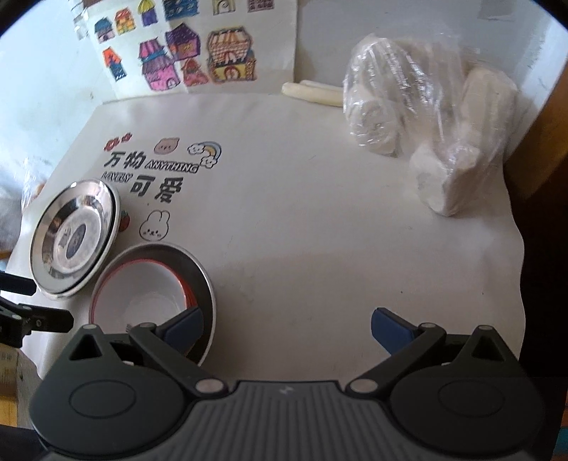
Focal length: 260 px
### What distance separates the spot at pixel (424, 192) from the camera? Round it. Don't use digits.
Twenty-five centimetres.

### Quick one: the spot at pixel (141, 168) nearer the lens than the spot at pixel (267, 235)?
No.

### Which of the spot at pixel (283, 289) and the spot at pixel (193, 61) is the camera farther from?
The spot at pixel (193, 61).

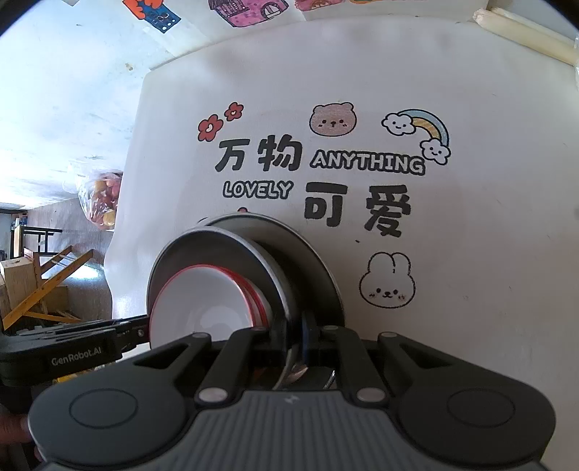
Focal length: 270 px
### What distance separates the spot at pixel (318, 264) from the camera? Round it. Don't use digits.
Fifteen centimetres.

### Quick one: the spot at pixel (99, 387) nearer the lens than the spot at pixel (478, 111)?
Yes.

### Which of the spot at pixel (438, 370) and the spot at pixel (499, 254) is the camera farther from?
The spot at pixel (499, 254).

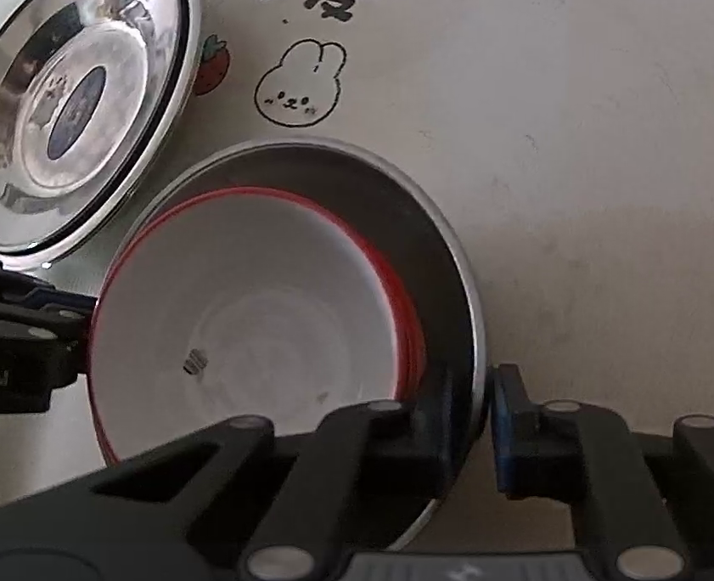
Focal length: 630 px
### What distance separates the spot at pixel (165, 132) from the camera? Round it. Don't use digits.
Twenty-three centimetres.

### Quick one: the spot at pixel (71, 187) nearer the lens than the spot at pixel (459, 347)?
No.

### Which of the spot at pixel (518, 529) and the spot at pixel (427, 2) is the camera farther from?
The spot at pixel (427, 2).

